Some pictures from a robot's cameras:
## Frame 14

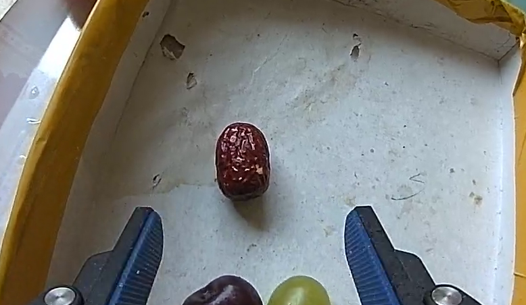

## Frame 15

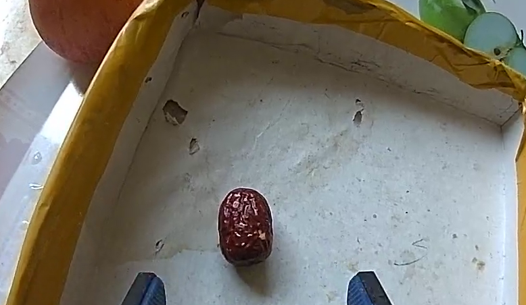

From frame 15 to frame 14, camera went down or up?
Down.
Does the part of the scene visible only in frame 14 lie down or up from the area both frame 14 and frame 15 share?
Down.
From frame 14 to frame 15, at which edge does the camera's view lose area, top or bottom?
Bottom.
